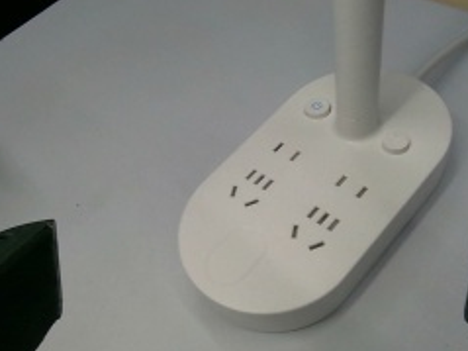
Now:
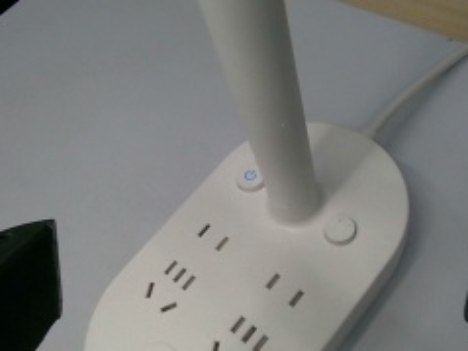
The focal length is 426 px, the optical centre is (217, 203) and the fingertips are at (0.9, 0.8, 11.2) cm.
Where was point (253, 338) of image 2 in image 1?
[327, 221]
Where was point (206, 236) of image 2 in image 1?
[280, 151]
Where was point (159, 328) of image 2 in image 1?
[244, 217]
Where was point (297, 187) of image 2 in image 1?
[366, 107]
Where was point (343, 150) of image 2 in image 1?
[396, 87]
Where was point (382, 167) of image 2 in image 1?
[429, 100]
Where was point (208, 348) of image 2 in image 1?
[288, 229]
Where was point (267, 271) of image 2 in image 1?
[335, 174]
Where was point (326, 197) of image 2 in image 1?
[382, 120]
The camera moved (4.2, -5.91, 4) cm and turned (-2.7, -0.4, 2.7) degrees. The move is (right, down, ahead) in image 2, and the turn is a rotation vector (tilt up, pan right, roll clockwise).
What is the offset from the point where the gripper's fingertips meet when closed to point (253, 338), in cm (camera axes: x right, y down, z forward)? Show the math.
Match in image 1: (327, 221)
Lens distortion: small
With the camera's turn undone = (327, 221) rotated by (2.7, 0.4, -2.7) degrees = (330, 196)
Parallax in y = 196 - 338 = -142 px
Pixels from centre = 196 - 203 = -7 px
Depth = (focal length · move down - pixels from centre · move ahead) / parallax = (426 · (-5.91) - (-7) · 4) / (-142) = (-2517.66 - (-28)) / (-142) = -2489.66 / (-142) = 17.5 cm
Right of the camera = (x - centre x) · depth / focal length = (253 - 217) · 17.5 / 426 = 1.5 cm
Down from the camera = (y - centre y) · depth / focal length = (338 - 203) · 17.5 / 426 = 5.5 cm
From the fingertips = (right, down, depth) - fingertips = (1.5, 5.5, 17.5) - (0.9, 0.8, 11.2) = (0.6, 4.7, 6.3) cm
Between the fingers? no
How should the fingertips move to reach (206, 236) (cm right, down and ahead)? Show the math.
Match in image 1: (280, 151)
Lens distortion: small
With the camera's turn undone = (280, 151) rotated by (2.7, 0.4, -2.7) degrees = (280, 127)
Parallax in y = 127 - 236 = -109 px
Pixels from centre = 127 - 203 = -76 px
Depth = (focal length · move down - pixels from centre · move ahead) / parallax = (426 · (-5.91) - (-76) · 4) / (-109) = (-2517.66 - (-304)) / (-109) = -2213.66 / (-109) = 20.3 cm
Right of the camera = (x - centre x) · depth / focal length = (206 - 217) · 20.3 / 426 = -0.5 cm
Down from the camera = (y - centre y) · depth / focal length = (236 - 203) · 20.3 / 426 = 1.6 cm
From the fingertips = (right, down, depth) - fingertips = (-0.5, 1.6, 20.3) - (0.9, 0.8, 11.2) = (-1.4, 0.8, 9.1) cm
Between the fingers? no
